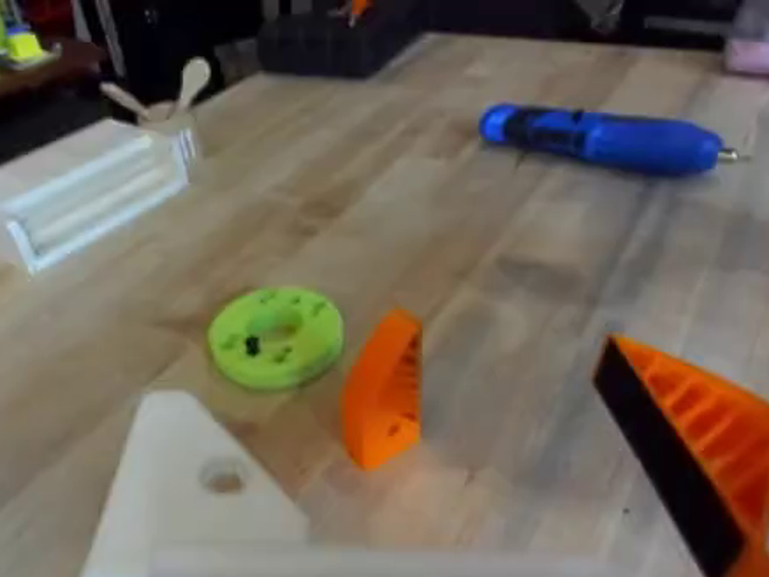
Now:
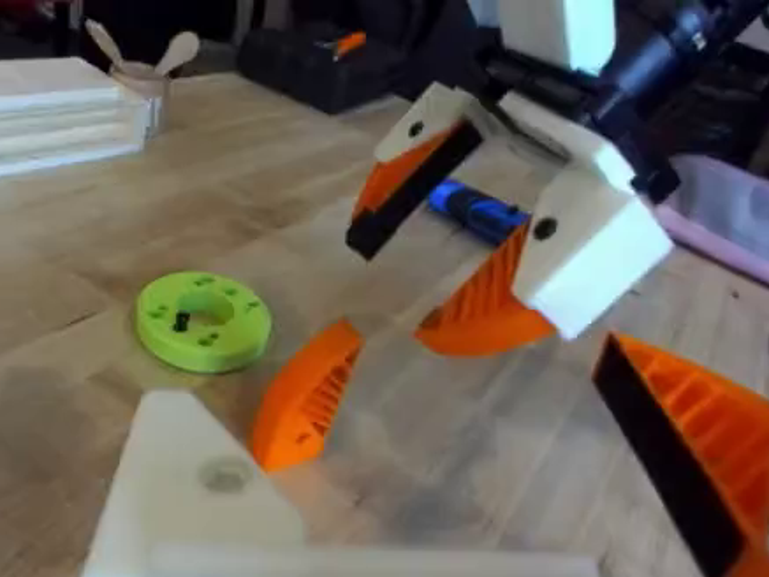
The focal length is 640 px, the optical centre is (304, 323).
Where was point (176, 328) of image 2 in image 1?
[250, 352]
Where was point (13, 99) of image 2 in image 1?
[58, 180]
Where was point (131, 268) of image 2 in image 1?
[201, 304]
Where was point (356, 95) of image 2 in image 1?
[386, 49]
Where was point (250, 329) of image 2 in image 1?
[322, 332]
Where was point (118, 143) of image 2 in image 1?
[164, 185]
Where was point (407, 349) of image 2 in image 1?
[488, 304]
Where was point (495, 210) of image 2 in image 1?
[558, 122]
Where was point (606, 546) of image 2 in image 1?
hidden
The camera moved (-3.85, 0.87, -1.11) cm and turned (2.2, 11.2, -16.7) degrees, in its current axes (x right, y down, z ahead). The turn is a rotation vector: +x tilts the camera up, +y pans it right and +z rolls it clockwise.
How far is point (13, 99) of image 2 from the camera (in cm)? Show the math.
In image 1: (58, 180)
Lens distortion: small
Corrected for the turn = (58, 180) rotated by (-2.2, -11.2, 16.7) degrees = (-39, 104)
Shift in x = -39 - 13 = -52 px
Pixels from centre = -39 - 304 = -343 px
Depth = (focal length × move right - pixels from centre × move ahead) / shift = (640 × (-3.85) - (-343) × (-1.11)) / (-52) = (-2464 - 380.73) / (-52) = -2844.73 / (-52) = 54.7 cm
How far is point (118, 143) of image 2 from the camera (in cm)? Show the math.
In image 1: (164, 185)
Lens distortion: small
Corrected for the turn = (164, 185) rotated by (-2.2, -11.2, 16.7) degrees = (75, 148)
Shift in x = 75 - 118 = -43 px
Pixels from centre = 75 - 304 = -229 px
Depth = (focal length × move right - pixels from centre × move ahead) / shift = (640 × (-3.85) - (-229) × (-1.11)) / (-43) = (-2464 - 254.19) / (-43) = -2718.19 / (-43) = 63.2 cm
